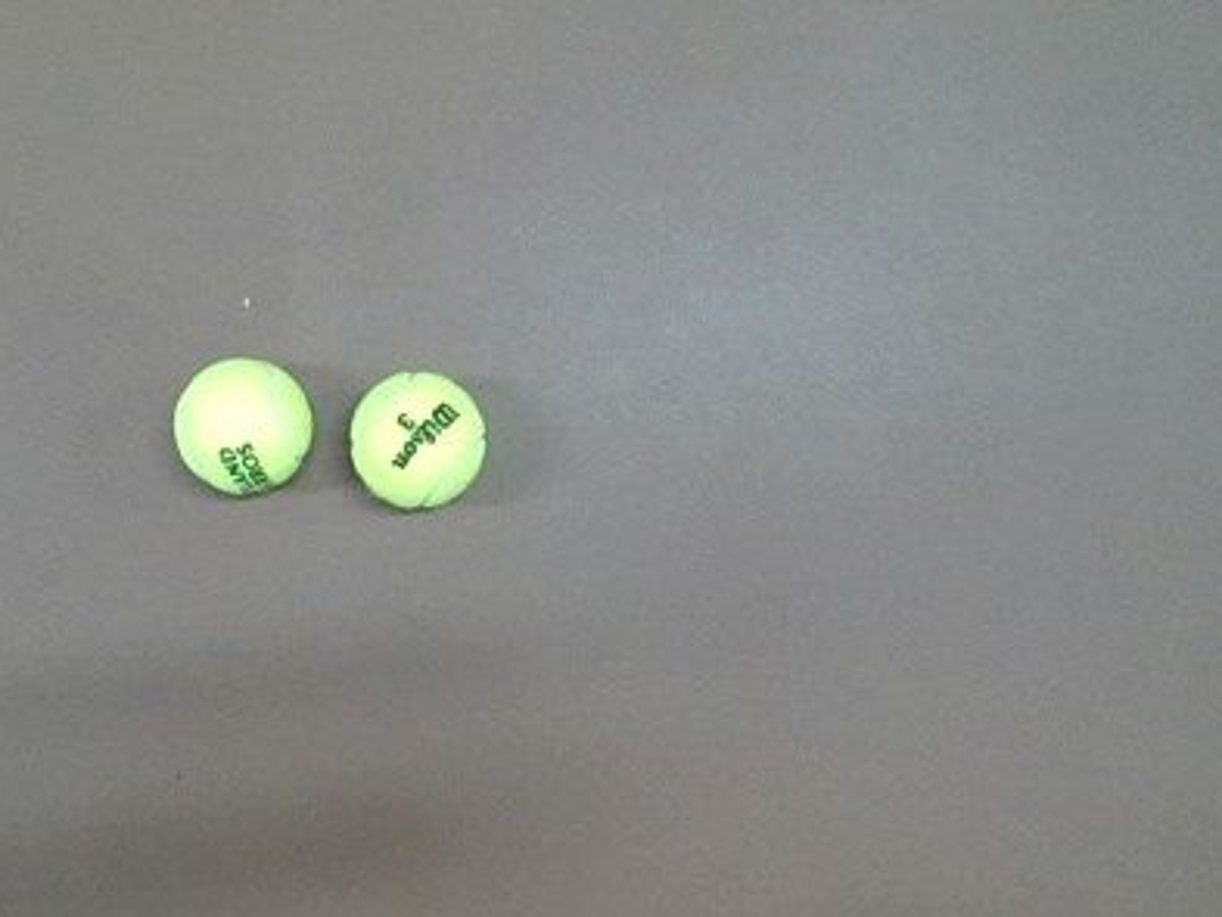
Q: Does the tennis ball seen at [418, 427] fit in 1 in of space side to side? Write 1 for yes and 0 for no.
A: 0
